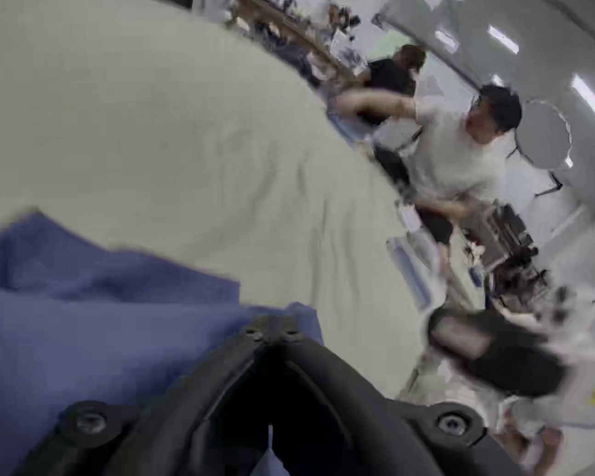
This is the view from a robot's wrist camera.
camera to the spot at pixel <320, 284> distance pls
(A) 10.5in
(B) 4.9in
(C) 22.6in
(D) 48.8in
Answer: A
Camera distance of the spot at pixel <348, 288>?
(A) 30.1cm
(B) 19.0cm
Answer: A
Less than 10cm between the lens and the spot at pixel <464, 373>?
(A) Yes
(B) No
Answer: B
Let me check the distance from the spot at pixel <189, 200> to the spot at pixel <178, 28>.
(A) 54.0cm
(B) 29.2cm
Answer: A
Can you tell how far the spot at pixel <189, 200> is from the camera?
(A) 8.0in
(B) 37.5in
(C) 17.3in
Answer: A
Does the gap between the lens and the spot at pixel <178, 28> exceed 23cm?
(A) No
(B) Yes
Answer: B
